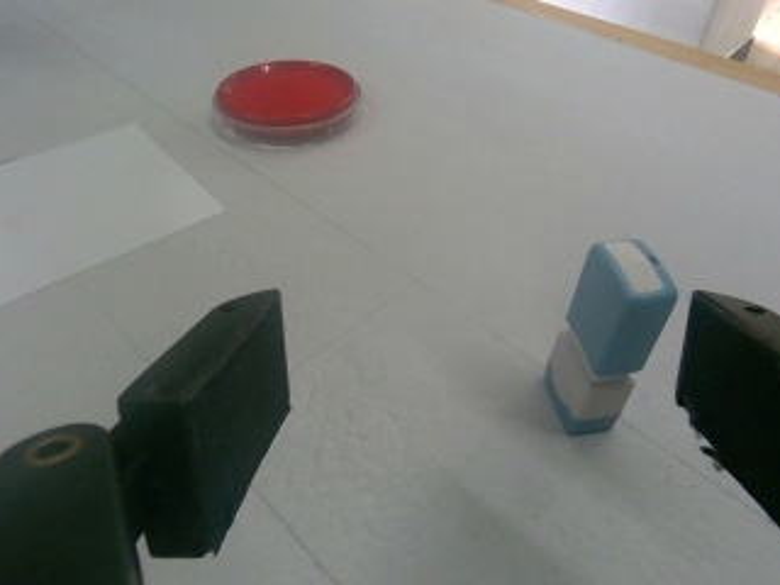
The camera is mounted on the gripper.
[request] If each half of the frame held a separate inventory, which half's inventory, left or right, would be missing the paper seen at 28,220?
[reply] right
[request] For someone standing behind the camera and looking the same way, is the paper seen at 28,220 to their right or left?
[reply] left
